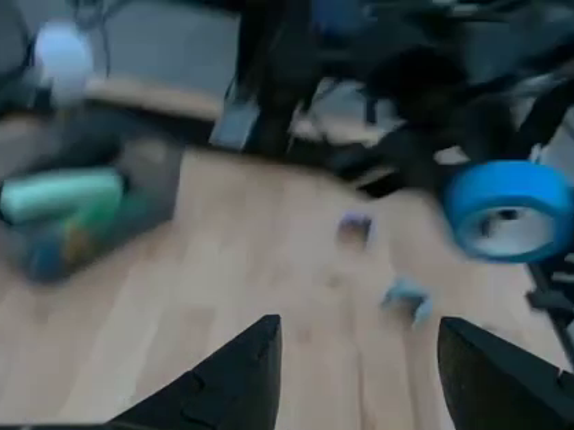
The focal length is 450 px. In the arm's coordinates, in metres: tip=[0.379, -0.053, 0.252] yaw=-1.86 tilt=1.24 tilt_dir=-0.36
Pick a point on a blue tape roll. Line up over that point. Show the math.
Blue tape roll: pixel (508, 197)
Going straight down, the gripper lands: below the image
Error right in the image ≈ 0.097 m
Error up in the image ≈ 0.124 m
Image right, in the arm's axes = (cos(yaw), sin(yaw)) = (cos(-1.86), sin(-1.86)) = (-0.285, -0.958)
Image up, in the arm's axes = (-sin(yaw), cos(yaw)) = (0.958, -0.285)
Move = error right × image right + error up × image up = 0.097 × (-0.285, -0.958) + 0.124 × (0.958, -0.285) = (0.091, -0.128) m
Goal = tip + move = (0.379, -0.053) + (0.091, -0.128) = (0.470, -0.181) m
Length of the move = √(0.091² + (-0.128)²) = 0.157 m
Lined up before the move (within 0.02 m)? 0.157 ≥ 0.02, so no
